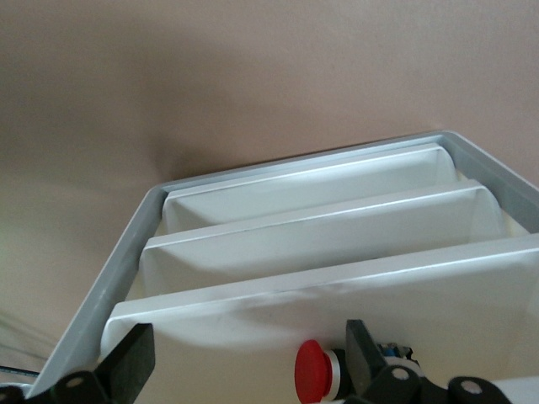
- How much should the claw move across and up or down to aim at the red button seen at x=313, y=364?
[a] left: 0.035m / down: 0.035m [b] right: 0.035m / down: 0.035m [c] right: 0.035m / up: 0.035m [d] left: 0.035m / up: 0.035m
- b
- The red button seen at x=313, y=364: still ahead of the fingertips after they advance 0.05m in the direction they face?
[a] Yes [b] No
- b
